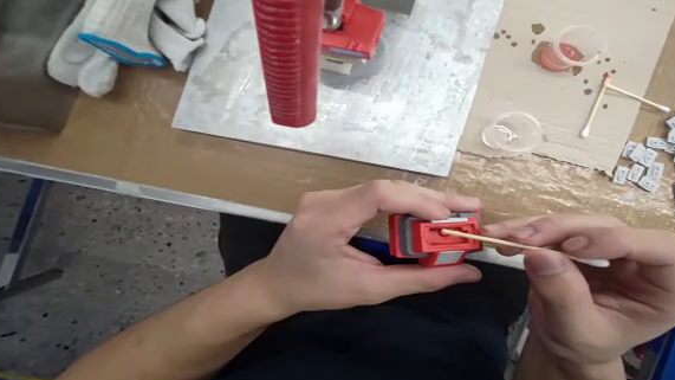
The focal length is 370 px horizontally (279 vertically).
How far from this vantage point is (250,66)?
0.859ft

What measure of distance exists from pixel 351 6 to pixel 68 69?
195 mm

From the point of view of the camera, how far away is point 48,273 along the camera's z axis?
1125mm

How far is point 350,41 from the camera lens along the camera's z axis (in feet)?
0.57

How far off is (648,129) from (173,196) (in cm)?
38.4

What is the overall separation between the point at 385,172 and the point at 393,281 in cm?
12.2

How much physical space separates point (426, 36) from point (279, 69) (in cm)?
19.0

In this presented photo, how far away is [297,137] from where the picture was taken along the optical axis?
0.27 meters

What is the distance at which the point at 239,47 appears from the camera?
10.27 inches

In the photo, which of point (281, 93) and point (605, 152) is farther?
point (605, 152)

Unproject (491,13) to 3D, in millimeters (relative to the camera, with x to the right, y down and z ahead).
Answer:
(113, -173, 245)

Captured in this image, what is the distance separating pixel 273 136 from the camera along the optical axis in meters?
0.27

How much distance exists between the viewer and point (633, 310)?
0.15 metres

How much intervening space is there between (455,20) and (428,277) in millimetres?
235

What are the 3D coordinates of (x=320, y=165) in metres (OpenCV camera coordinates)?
(-0.012, -0.025, 0.286)

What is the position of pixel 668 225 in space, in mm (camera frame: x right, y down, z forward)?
(284, 42, 281)

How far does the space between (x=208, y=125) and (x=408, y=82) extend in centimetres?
14.7

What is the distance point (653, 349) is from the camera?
0.55m

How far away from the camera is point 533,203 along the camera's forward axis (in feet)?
0.93
